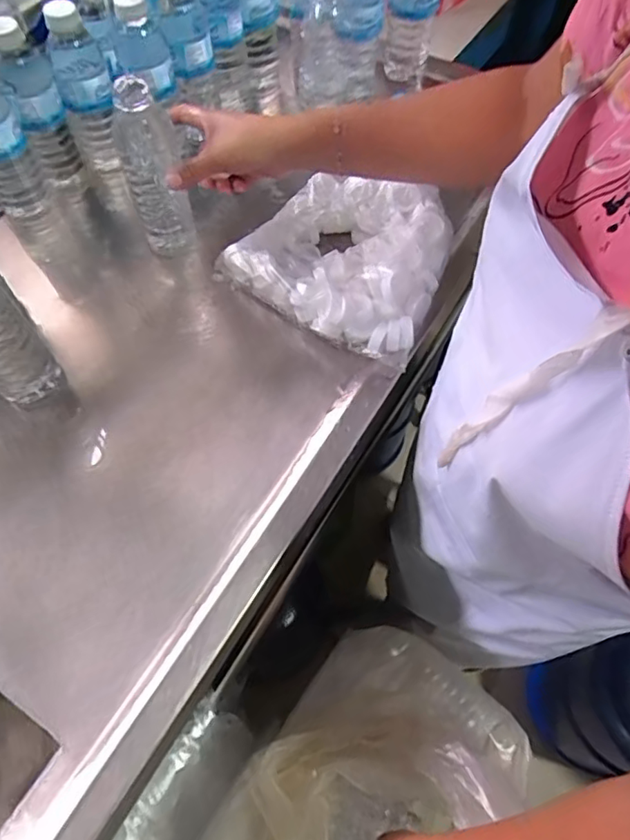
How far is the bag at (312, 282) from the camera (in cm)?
58.1
